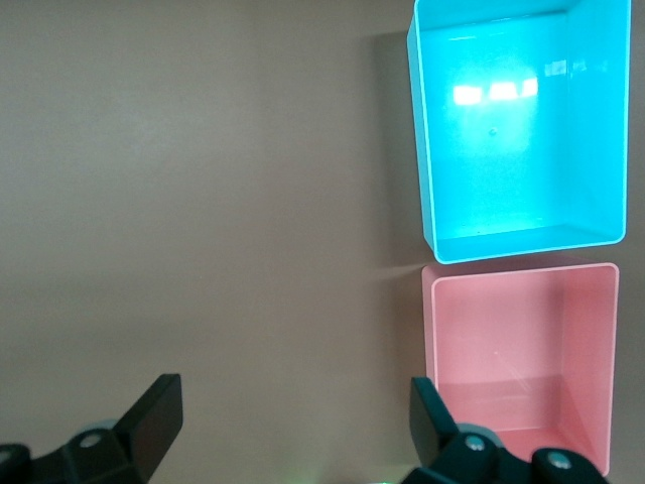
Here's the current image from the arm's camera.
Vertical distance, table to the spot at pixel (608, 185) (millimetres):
75
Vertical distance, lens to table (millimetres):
577
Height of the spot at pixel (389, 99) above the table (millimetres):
0
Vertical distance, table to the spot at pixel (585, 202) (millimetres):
33
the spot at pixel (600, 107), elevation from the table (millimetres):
59
